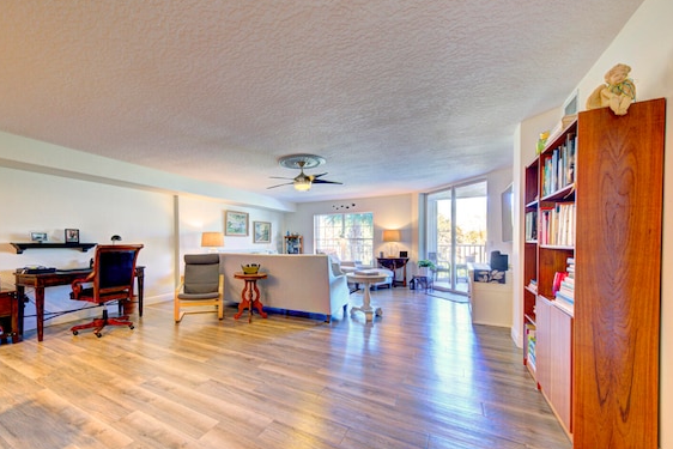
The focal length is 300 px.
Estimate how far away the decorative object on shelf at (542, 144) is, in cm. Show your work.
Endpoints: (546, 130), (537, 154)
True span: about 19.5 cm
Apparent span = sqrt((546 - 537)^2 + (154 - 130)^2) = 26 px
Depth = focal length * true span / apparent span = 300 * 19.5 / 26 = 225.0 cm
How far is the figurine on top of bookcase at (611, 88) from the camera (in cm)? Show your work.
Endpoints: (618, 63), (618, 115)
True span: about 25.4 cm
Apparent span = 115 - 63 = 52 px
Depth = focal length * true span / apparent span = 300 * 25.4 / 52 = 146.5 cm
